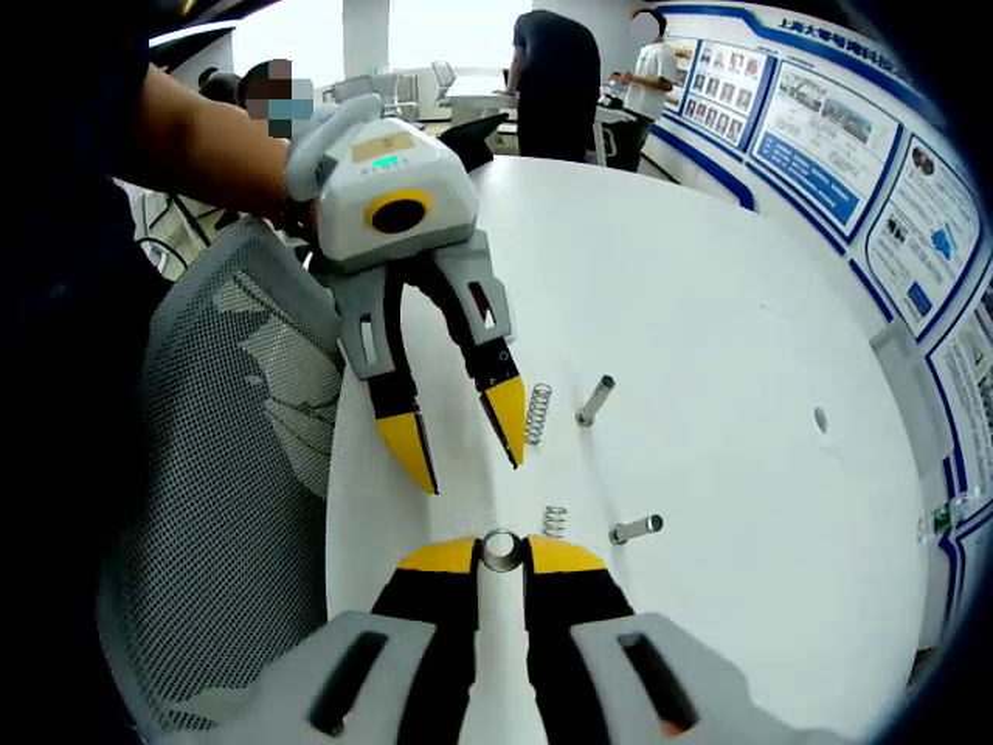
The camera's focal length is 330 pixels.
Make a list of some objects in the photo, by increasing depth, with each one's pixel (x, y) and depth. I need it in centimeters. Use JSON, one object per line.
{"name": "metal pin", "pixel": [621, 533], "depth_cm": 20.9}
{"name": "metal spring", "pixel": [554, 517], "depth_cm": 22.7}
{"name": "metal pin", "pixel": [585, 418], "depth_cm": 26.4}
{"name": "metal spring", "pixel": [539, 404], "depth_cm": 27.7}

